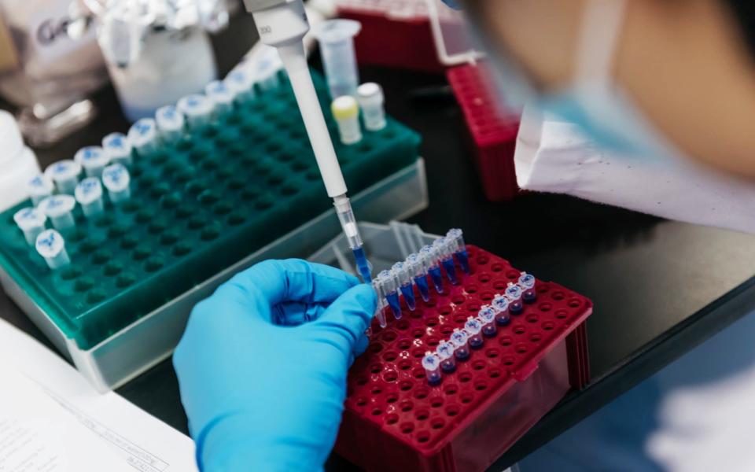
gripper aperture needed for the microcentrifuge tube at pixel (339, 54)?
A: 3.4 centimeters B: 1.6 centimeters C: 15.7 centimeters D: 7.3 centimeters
B: 1.6 centimeters
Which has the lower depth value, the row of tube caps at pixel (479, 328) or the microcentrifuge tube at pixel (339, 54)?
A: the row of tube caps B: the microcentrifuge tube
A: the row of tube caps
